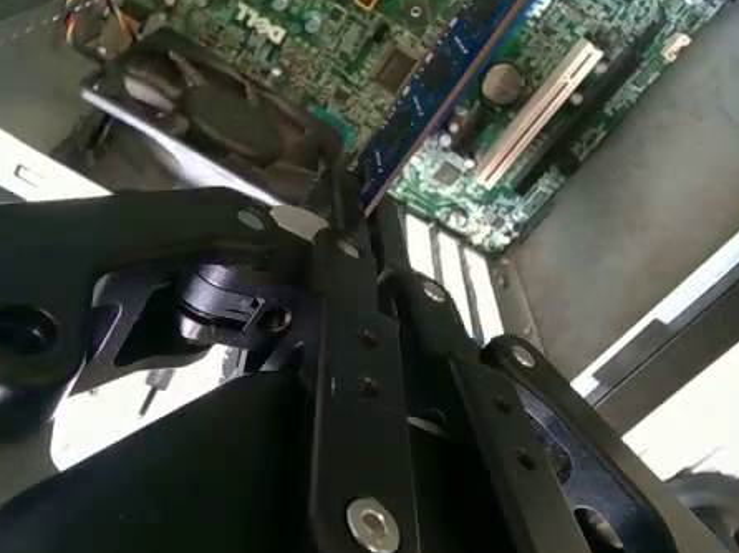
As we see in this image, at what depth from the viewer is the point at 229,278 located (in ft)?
0.34

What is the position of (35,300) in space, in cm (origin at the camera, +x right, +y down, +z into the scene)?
(-3.8, 0.3, 7.3)

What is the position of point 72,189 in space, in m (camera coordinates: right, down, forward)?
(-0.091, -0.026, 0.193)

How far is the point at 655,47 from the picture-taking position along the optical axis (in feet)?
1.05

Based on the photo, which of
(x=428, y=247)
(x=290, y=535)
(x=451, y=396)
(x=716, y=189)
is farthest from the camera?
(x=428, y=247)

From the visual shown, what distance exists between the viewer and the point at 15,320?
7.1 centimetres

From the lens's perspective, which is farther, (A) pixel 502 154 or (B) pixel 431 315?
(A) pixel 502 154

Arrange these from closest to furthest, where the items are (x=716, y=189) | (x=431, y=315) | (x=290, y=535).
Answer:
1. (x=290, y=535)
2. (x=431, y=315)
3. (x=716, y=189)

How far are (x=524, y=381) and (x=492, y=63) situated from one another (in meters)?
0.25

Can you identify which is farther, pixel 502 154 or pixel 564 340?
pixel 502 154

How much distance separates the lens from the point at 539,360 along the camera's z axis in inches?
4.80

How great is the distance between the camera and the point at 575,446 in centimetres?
10.6

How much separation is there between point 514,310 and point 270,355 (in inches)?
9.93

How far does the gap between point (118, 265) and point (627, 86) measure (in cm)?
30.8

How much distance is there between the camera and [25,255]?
0.254 ft

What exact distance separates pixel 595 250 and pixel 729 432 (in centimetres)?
25.3

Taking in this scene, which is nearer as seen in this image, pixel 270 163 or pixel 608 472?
pixel 608 472

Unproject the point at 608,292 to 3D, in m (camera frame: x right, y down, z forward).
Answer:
(0.103, 0.006, 0.290)

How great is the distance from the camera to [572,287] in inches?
12.43

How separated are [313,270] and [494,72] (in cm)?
24.2

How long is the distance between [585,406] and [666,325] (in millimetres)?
123

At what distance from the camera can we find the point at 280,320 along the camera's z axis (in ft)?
0.37

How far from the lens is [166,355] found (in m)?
0.10
